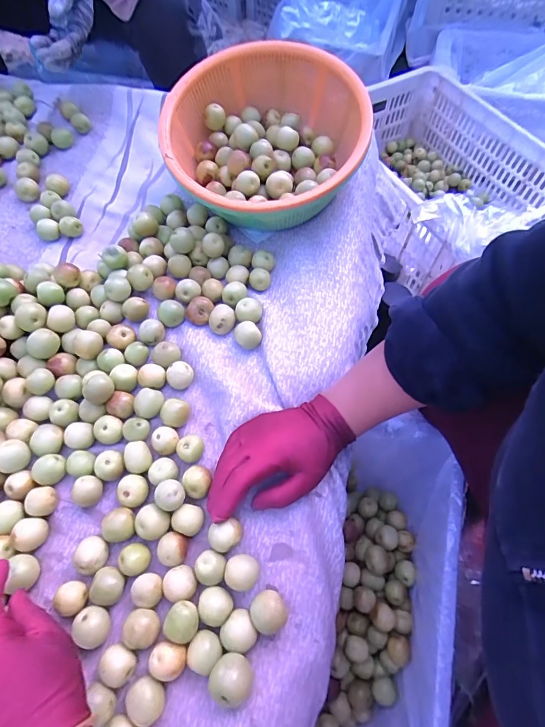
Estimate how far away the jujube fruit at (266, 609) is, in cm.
34.2
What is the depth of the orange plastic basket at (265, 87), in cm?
54.3
